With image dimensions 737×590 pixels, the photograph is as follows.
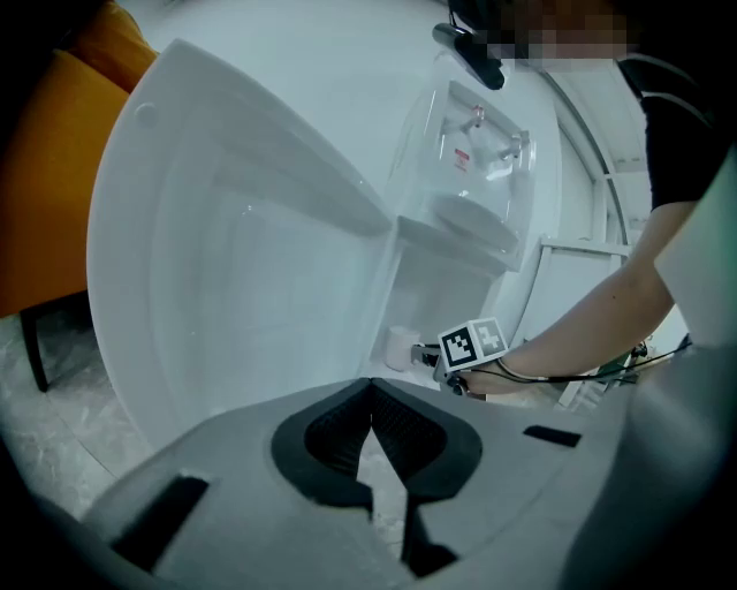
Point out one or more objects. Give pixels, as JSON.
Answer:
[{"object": "open door", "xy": [232, 266]}, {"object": "clear container", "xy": [472, 151]}, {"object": "cup", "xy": [403, 347]}, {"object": "orange chair", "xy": [58, 197]}]

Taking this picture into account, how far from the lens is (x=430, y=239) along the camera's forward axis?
27.8 cm

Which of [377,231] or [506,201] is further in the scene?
[506,201]

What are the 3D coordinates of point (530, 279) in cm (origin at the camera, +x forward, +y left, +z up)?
(80.7, -94.7, 9.1)

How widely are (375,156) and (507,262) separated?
0.54m

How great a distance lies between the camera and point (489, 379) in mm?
211

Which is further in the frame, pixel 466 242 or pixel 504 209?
pixel 504 209

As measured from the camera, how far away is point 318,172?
12.1 cm

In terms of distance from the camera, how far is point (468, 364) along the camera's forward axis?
0.728 feet

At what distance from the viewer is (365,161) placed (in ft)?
1.71

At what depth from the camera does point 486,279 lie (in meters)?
0.35

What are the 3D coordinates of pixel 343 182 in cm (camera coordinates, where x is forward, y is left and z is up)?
(14.3, 2.3, 10.3)

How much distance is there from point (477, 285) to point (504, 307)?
0.67 meters

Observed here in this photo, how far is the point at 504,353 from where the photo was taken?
214 mm

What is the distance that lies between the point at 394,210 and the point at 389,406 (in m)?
0.25

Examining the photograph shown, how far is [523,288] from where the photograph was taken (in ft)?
2.66

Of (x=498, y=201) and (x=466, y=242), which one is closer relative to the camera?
(x=466, y=242)

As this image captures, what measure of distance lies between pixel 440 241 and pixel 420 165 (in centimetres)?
13.0
